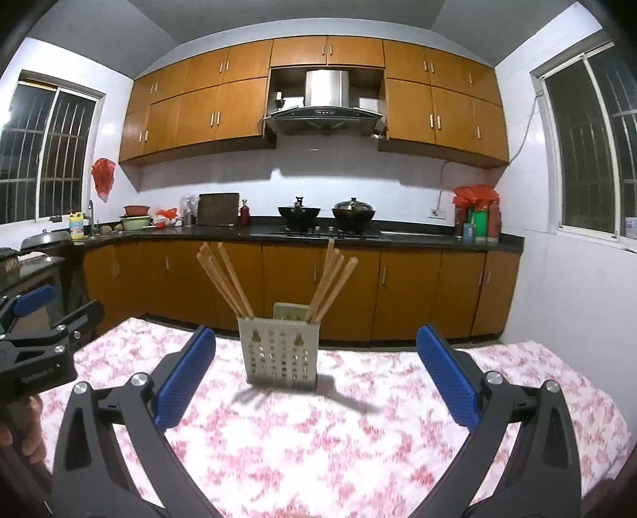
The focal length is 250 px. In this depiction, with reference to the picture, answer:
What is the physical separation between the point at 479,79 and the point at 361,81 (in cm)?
110.1

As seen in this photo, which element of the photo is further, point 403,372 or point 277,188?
point 277,188

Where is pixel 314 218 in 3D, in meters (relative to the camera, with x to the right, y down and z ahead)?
(-0.016, -0.299, 1.756)

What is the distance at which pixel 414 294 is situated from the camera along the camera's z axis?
1543mm

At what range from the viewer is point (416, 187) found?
194.7cm

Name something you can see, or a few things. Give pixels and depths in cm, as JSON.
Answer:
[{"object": "pink floral cloth", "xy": [310, 446], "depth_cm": 27.0}, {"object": "pale perforated utensil holder", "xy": [281, 352], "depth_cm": 38.0}]

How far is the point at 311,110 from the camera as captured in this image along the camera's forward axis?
147.3 cm

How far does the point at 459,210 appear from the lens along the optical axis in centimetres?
182.9

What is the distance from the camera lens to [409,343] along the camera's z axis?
165.2cm

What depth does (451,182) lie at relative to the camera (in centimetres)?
190.8

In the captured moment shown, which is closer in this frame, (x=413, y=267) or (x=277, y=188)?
(x=413, y=267)

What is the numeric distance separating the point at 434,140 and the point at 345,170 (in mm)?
791

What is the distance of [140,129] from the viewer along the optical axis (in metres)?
1.645

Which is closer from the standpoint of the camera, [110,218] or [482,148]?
[482,148]

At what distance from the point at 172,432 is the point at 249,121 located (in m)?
1.894

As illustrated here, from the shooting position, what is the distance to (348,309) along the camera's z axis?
1600 mm

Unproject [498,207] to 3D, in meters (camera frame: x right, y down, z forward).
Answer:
(1.575, -0.452, 1.661)

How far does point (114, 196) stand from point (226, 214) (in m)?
1.290
